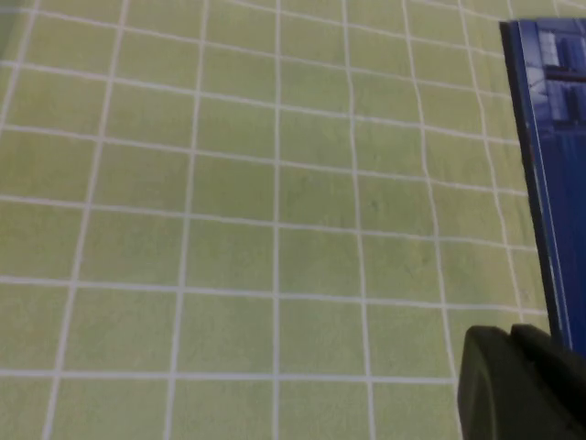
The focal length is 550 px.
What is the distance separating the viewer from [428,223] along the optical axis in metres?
0.349

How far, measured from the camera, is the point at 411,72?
0.408 meters

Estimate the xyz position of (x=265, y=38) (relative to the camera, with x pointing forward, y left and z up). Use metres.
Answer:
(0.383, 0.017, 0.130)

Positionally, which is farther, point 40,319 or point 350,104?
point 350,104

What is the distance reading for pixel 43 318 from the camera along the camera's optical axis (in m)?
0.259

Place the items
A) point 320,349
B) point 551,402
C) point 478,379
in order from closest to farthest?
point 551,402, point 478,379, point 320,349

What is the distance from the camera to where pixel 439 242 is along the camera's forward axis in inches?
13.58

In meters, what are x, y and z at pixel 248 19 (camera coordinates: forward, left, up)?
(0.387, 0.029, 0.145)

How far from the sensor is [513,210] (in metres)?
0.373

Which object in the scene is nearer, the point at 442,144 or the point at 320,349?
the point at 320,349

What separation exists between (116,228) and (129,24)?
0.480ft

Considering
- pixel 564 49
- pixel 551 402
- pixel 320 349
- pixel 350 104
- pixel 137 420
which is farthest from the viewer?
pixel 564 49

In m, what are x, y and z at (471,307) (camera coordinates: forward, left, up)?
(0.330, -0.107, -0.047)

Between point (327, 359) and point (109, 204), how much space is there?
14.1 cm

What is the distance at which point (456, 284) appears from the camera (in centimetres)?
33.4

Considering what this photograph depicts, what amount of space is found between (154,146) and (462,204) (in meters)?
0.199

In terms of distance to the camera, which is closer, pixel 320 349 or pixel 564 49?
pixel 320 349

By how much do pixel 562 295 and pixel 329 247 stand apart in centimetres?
15.2

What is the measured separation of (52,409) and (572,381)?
0.728 ft

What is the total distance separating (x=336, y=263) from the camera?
1.041 feet

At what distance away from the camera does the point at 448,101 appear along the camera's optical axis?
0.405 metres

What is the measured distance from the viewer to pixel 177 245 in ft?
0.968

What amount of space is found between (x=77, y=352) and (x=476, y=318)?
8.63 inches
